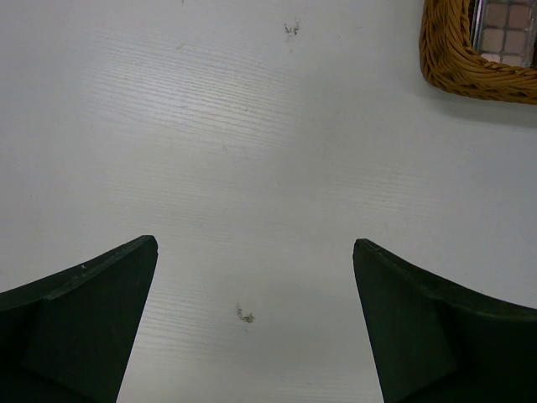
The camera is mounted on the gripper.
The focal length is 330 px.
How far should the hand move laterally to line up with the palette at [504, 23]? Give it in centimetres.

right by 21.5 cm

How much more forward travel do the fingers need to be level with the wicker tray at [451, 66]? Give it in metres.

0.186 m

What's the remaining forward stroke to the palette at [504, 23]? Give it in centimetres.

22.6 cm

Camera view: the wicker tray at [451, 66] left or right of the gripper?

right

